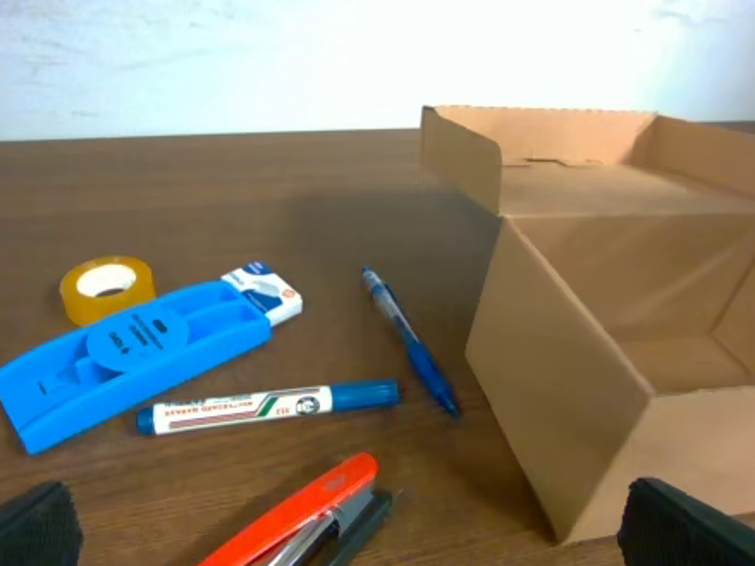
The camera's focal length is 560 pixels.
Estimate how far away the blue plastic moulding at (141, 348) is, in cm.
31.7
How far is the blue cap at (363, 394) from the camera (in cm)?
31.9
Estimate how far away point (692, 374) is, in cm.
36.4
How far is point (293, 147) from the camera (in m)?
0.58
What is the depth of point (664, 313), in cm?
37.3
